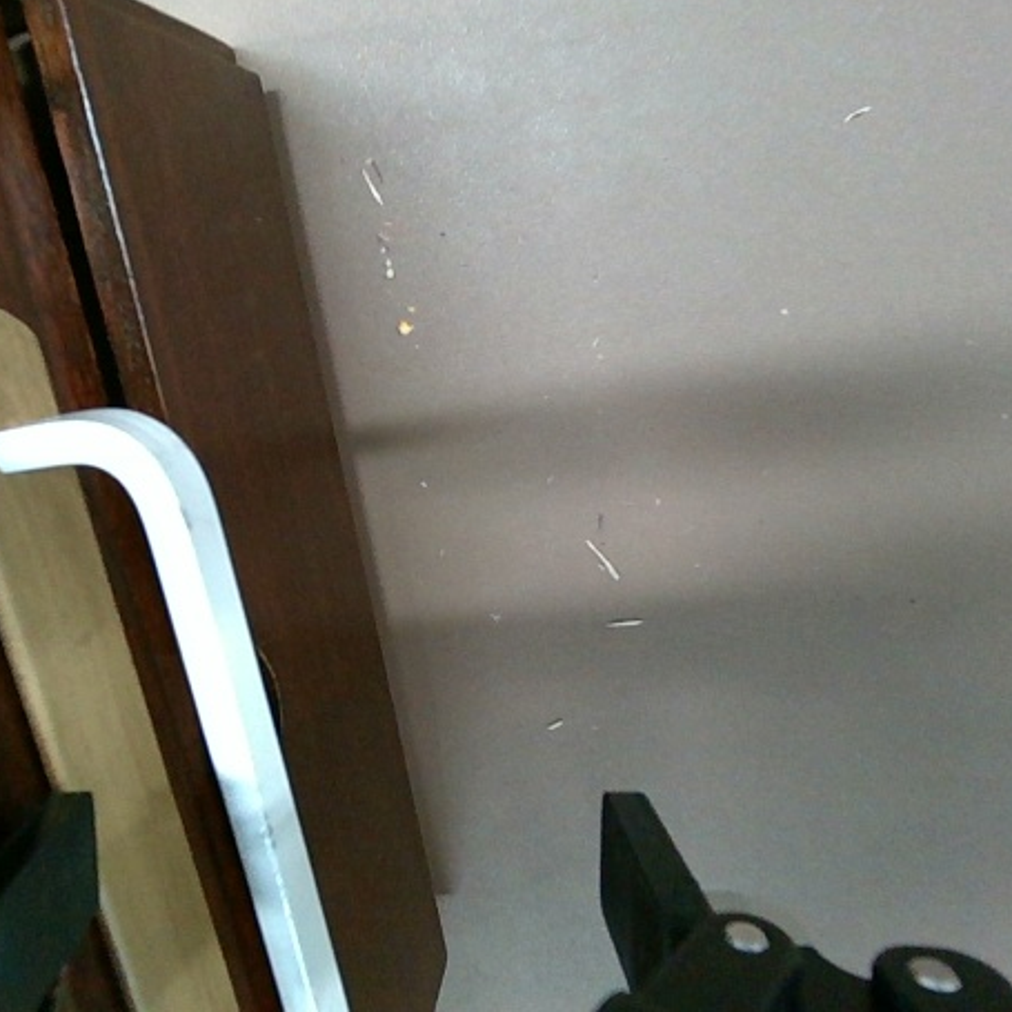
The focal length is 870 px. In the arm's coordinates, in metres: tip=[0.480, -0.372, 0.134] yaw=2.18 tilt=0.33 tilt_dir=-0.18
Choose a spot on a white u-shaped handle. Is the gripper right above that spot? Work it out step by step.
White u-shaped handle: at (132, 445)
Going straight down, the gripper lands at: (469, 543)
Gap right in the picture ≈ -0.031 m
Gap up in the picture ≈ 0.074 m
Picture right, in the arm's axes = (cos(yaw), sin(yaw)) = (cos(2.18), sin(2.18)) = (-0.572, 0.820)
Picture up, in the arm's axes = (-sin(yaw), cos(yaw)) = (-0.820, -0.572)
Move = gap right * picture right + gap up * picture up = -0.031 * (-0.572, 0.820) + 0.074 * (-0.820, -0.572) = (-0.043, -0.068) m
Goal = tip + move = (0.480, -0.372) + (-0.043, -0.068) = (0.437, -0.440) m
Length of the move = sqrt((-0.043)^2 + (-0.068)^2) = 0.080 m
Lined up (within 0.02 m)? 0.080 >= 0.02, so no
